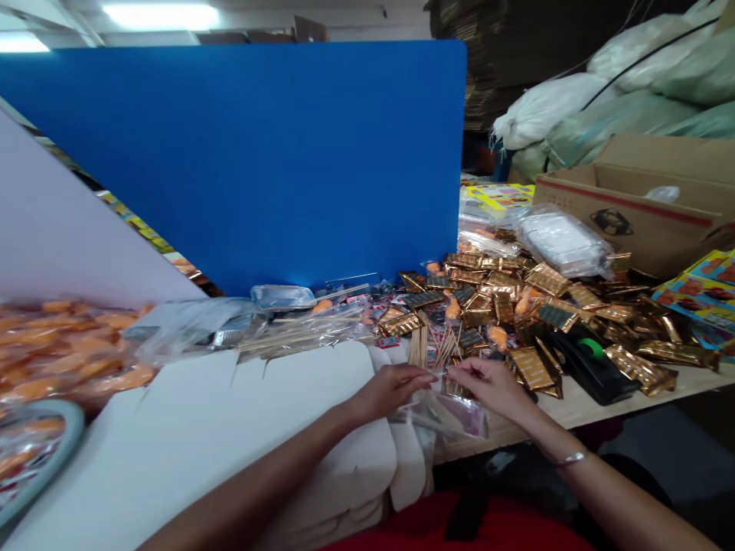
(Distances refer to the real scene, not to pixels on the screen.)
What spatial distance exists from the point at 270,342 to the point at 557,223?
0.782 meters

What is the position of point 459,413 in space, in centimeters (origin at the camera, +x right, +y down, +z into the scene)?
(15.1, 30.0, 37.0)

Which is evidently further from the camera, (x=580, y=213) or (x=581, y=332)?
(x=580, y=213)

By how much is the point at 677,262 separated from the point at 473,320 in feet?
1.691

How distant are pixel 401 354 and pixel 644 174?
0.969 m

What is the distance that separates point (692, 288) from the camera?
0.300m

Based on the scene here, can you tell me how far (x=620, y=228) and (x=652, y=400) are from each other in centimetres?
51.0

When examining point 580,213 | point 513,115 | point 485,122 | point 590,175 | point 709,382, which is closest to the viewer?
point 709,382

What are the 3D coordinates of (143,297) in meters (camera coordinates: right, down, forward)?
(-0.529, 0.072, 0.724)

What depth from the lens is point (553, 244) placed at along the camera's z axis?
1.681ft

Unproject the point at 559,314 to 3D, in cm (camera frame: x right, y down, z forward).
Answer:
(37.9, 10.4, 40.7)

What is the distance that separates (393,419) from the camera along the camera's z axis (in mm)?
355

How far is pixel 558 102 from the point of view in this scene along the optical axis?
0.807m

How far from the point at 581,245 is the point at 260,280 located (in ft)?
2.546

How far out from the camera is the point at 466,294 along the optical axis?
1.786 ft

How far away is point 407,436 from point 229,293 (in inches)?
22.09

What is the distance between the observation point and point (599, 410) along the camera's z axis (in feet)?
1.061

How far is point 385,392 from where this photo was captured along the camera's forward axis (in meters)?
0.307

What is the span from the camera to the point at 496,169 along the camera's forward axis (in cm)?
145.4

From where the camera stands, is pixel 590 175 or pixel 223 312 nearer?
pixel 223 312

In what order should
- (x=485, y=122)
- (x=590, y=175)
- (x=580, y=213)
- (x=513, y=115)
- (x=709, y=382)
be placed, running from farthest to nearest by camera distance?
(x=485, y=122) > (x=513, y=115) > (x=590, y=175) > (x=580, y=213) > (x=709, y=382)

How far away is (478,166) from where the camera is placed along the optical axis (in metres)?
1.640

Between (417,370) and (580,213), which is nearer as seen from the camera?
(417,370)
